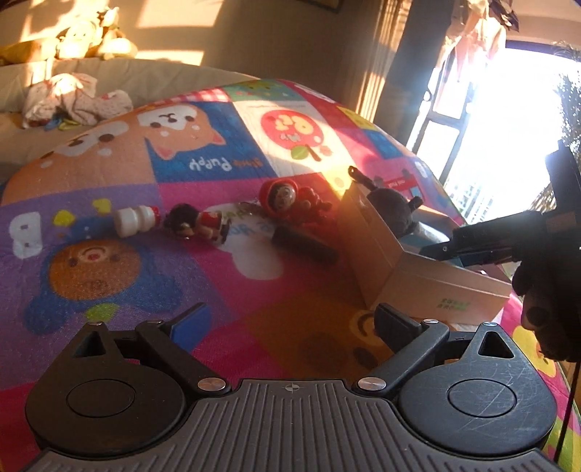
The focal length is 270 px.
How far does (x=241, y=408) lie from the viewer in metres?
0.051

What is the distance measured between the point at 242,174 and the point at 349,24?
4.133 ft

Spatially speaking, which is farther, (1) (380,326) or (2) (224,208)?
(2) (224,208)

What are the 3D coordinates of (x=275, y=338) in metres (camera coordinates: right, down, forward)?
(-0.012, 0.071, 0.187)

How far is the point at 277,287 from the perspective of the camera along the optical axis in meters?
0.237

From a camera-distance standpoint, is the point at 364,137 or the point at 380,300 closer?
the point at 380,300

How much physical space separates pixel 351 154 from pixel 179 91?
0.846 meters

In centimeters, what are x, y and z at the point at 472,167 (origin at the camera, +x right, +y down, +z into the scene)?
(197.6, -78.7, 242.3)

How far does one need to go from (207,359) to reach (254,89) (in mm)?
555

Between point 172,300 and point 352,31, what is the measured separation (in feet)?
4.562

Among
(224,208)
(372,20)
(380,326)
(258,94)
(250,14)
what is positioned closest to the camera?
(380,326)

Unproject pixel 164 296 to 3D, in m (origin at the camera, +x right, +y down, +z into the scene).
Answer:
(-0.095, 0.042, 0.184)

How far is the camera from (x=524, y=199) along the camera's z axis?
1.852 meters

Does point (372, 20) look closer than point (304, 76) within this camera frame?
Yes

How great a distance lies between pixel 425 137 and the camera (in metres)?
3.034

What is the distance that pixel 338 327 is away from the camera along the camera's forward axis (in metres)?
0.216

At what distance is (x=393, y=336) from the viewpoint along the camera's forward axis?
11.3 centimetres

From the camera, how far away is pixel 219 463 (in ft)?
0.117

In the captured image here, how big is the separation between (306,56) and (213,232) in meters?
1.319

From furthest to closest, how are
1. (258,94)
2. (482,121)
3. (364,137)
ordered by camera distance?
(482,121), (364,137), (258,94)

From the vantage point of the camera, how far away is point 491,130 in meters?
2.100

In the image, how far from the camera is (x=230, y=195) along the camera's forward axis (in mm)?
342

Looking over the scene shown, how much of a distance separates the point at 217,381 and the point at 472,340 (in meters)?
0.081
